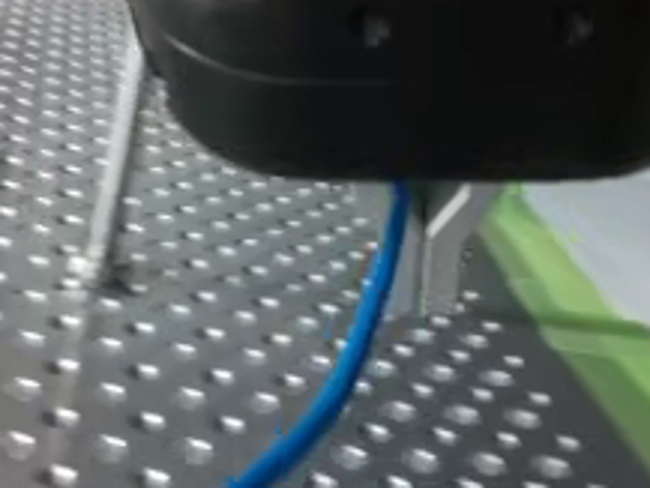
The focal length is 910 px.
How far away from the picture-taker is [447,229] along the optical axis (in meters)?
0.142

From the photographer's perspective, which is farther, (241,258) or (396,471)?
(241,258)

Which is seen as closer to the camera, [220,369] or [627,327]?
[220,369]

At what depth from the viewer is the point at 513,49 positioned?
0.078 metres

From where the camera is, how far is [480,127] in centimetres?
8.4

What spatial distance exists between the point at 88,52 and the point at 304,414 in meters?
0.283

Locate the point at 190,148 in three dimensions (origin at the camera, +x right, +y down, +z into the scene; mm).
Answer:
(-56, -40, 381)

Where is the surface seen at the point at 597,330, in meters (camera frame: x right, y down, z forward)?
(0.099, 0.032, 0.329)

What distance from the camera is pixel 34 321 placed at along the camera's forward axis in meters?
0.245

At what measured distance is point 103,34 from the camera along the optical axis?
0.490m

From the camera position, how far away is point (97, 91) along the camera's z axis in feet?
1.349

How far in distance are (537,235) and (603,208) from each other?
9.9 cm

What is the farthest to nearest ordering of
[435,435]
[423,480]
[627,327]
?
1. [627,327]
2. [435,435]
3. [423,480]

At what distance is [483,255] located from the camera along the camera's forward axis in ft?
1.191

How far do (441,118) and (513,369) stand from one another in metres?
0.217

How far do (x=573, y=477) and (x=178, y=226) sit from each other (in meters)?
0.154

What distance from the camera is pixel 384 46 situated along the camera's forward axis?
7.9cm

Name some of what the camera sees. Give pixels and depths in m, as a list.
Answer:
- thin post [118, 181]: 0.261 m
